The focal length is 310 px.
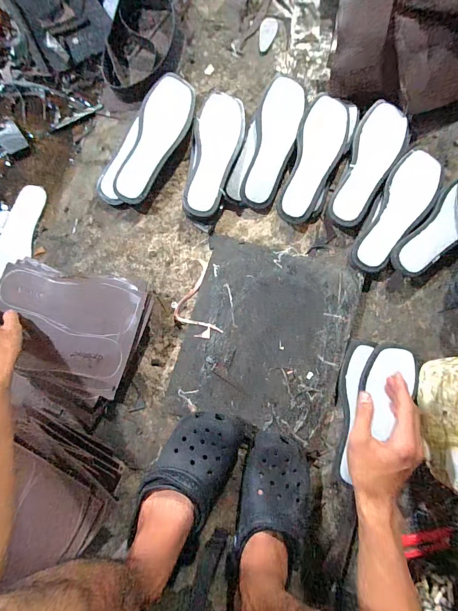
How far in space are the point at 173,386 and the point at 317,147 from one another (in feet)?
1.629

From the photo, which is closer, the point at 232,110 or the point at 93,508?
the point at 93,508

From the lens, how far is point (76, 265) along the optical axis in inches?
22.45

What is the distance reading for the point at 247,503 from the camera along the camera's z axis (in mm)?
481

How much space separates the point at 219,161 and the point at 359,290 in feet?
1.118

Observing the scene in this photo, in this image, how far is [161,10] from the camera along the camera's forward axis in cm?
63.6

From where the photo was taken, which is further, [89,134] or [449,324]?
[89,134]

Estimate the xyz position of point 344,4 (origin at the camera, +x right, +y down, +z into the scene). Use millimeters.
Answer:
(197, -513, 530)

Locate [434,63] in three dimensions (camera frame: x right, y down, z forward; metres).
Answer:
(0.360, -0.424, 0.544)

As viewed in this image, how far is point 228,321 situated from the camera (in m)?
0.545

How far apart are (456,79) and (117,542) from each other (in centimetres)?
99.0

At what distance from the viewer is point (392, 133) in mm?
564

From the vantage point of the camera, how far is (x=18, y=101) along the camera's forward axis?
654mm

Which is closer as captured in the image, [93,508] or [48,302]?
[93,508]

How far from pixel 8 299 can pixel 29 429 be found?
21.8cm

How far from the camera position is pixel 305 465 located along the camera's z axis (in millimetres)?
502

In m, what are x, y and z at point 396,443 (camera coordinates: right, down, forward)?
(0.191, 0.157, 0.354)

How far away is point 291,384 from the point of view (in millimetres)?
532

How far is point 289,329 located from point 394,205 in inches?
11.38

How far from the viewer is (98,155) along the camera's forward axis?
0.613 meters

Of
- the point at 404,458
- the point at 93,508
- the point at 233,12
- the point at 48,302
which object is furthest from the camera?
the point at 233,12

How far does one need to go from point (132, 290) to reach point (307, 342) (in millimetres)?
312

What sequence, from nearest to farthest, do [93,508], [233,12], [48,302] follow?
[93,508]
[48,302]
[233,12]
